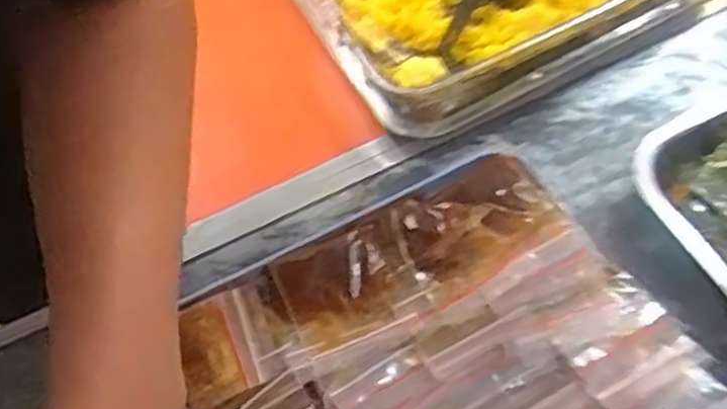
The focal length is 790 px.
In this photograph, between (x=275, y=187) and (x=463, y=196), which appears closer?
(x=463, y=196)

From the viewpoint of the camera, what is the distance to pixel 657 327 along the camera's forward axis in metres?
0.460

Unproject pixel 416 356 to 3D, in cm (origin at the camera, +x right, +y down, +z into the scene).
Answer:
(3.2, 8.9, 47.4)

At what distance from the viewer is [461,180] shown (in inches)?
21.70

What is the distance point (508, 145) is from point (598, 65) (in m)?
0.117

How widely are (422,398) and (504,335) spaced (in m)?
0.061

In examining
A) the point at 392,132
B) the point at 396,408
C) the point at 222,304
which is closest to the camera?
the point at 396,408

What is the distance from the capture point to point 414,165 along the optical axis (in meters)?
0.577

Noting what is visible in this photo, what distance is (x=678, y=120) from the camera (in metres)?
0.575

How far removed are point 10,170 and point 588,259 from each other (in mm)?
599

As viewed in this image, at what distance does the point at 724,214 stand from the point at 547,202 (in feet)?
0.391

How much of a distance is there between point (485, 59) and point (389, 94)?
0.249 feet

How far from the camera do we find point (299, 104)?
0.617m

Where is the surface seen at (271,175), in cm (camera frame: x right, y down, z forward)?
(-7.0, -2.3, 60.5)

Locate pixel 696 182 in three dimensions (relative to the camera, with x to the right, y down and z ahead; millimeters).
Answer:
(230, -16, 540)

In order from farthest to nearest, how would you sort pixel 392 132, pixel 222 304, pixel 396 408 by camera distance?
pixel 392 132 > pixel 222 304 > pixel 396 408

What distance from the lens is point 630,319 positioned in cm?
46.7

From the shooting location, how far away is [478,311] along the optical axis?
48.5cm

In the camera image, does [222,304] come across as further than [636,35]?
No

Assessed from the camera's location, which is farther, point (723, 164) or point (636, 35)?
point (636, 35)

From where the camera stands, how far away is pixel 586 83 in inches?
24.43

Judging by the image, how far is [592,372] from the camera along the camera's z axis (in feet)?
1.499

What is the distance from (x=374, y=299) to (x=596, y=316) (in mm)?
136
